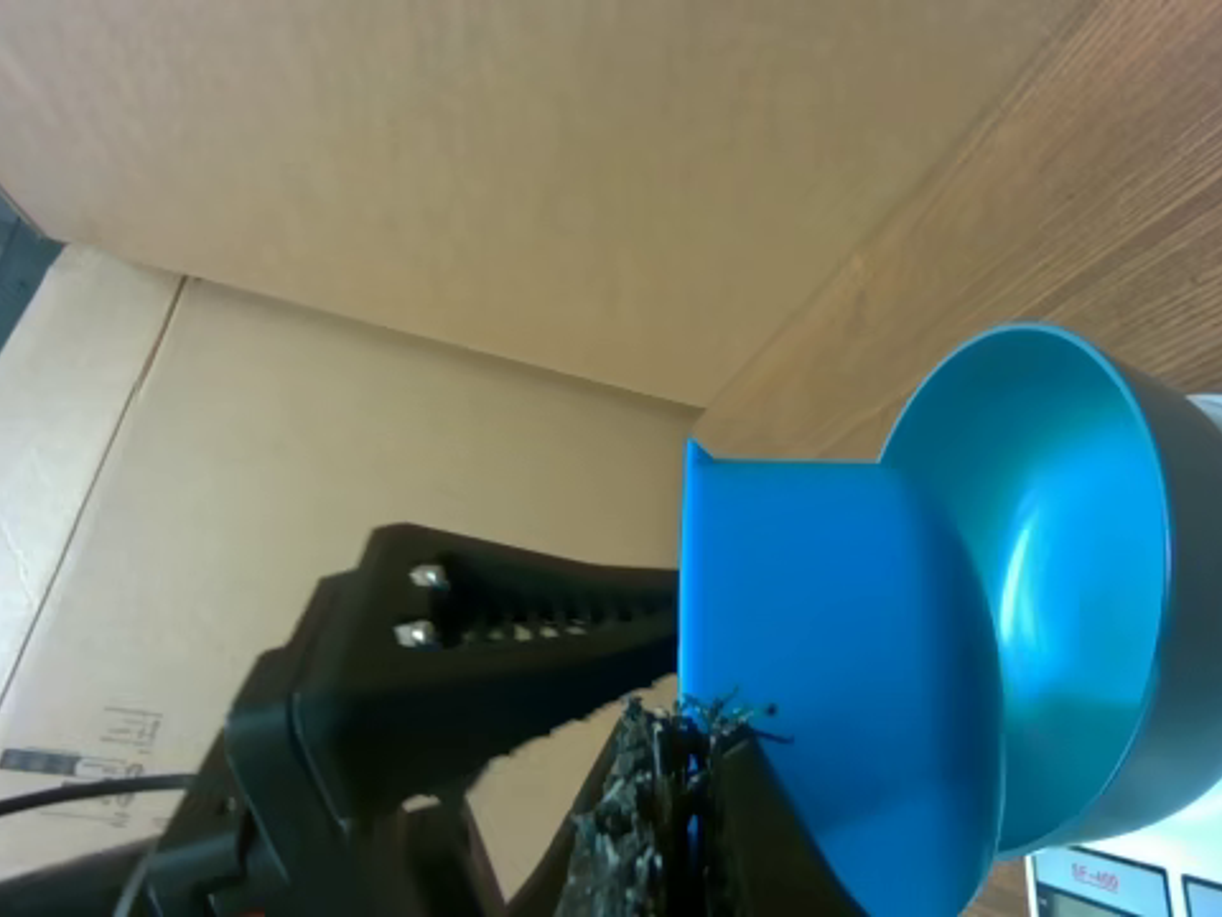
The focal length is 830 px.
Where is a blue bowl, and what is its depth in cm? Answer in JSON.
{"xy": [1083, 475], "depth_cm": 30.5}
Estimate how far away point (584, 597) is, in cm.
16.2
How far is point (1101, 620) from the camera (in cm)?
29.3
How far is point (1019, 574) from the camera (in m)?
0.331
